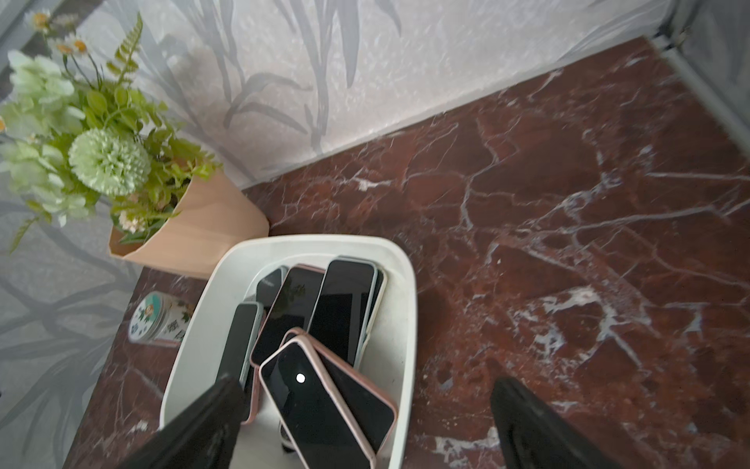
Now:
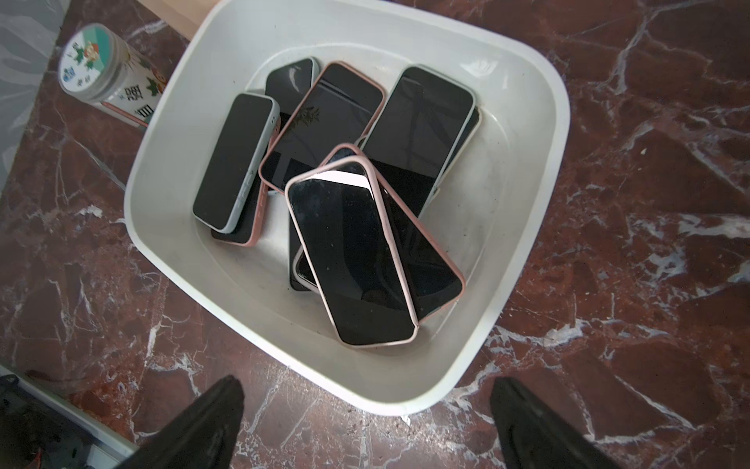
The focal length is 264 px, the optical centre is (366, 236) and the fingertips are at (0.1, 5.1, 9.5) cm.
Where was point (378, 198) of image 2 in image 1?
[316, 362]
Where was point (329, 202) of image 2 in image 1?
[287, 375]
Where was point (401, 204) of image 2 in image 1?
[335, 360]
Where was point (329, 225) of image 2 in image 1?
[291, 393]
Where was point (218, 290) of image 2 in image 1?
out of view
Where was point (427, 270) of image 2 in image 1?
[373, 406]
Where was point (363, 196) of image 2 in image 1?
[306, 364]
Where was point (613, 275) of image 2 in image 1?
[516, 362]
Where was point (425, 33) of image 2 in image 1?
[332, 243]
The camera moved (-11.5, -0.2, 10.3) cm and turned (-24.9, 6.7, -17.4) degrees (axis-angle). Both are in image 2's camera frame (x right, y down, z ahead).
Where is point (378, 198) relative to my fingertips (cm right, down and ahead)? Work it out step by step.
Match in image 1: (316, 362)
Lens distortion: small
With the camera's turn undone = (316, 362) rotated by (24.9, -6.7, 17.4) degrees = (272, 219)
Shift in x = 272 - 378 = -106 px
Pixels from centre = 272 - 366 = -94 px
Depth = (focal length · move right - pixels from centre · move ahead) / shift = (264 · (-11.5) - (-94) · 10.3) / (-106) = (-3036 - (-968.2)) / (-106) = -2067.8 / (-106) = 19.5 cm
Right of the camera ≈ 0.9 cm
Down from the camera ≈ -2.6 cm
Offset = (right, down, depth) - fingertips = (0.9, -2.6, 19.5) - (0.1, 5.1, 9.5) = (0.8, -7.7, 10.0) cm
Between the fingers? no
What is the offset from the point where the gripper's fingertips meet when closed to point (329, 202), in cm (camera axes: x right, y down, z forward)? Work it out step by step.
Match in image 1: (287, 375)
Lens distortion: small
With the camera's turn undone = (287, 375) rotated by (24.9, -6.7, 17.4) degrees = (242, 222)
Shift in x = 242 - 329 = -87 px
Pixels from centre = 242 - 366 = -124 px
Depth = (focal length · move right - pixels from centre · move ahead) / shift = (264 · (-11.5) - (-124) · 10.3) / (-87) = (-3036 - (-1277.2)) / (-87) = -1758.8 / (-87) = 20.2 cm
Right of the camera ≈ -2.8 cm
Down from the camera ≈ -2.4 cm
Offset = (right, down, depth) - fingertips = (-2.8, -2.4, 20.2) - (0.1, 5.1, 9.5) = (-2.9, -7.5, 10.7) cm
Between the fingers? no
